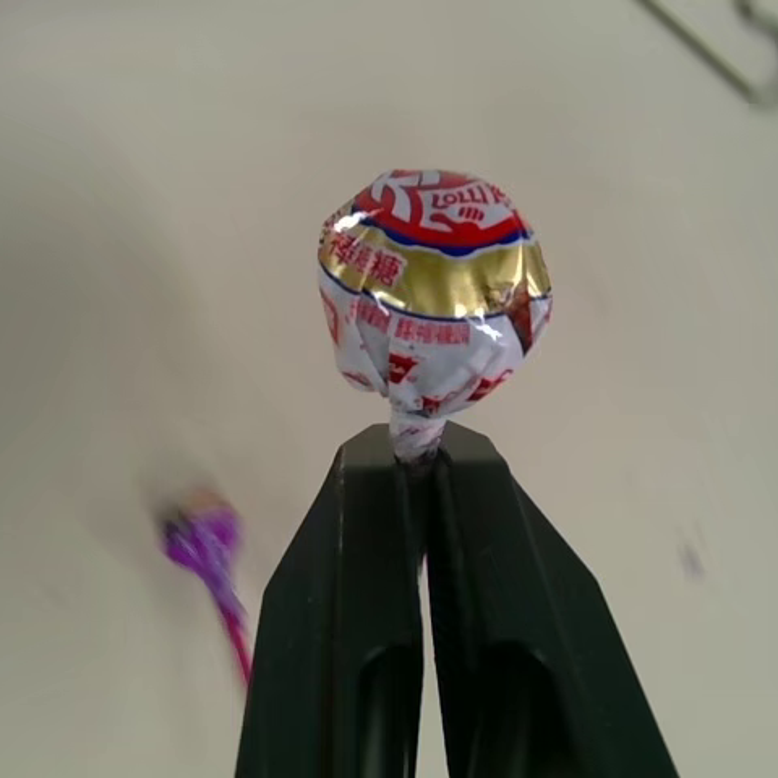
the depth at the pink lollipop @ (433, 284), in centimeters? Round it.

Approximately 7 cm

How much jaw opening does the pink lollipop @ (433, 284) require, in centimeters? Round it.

Approximately 3 cm

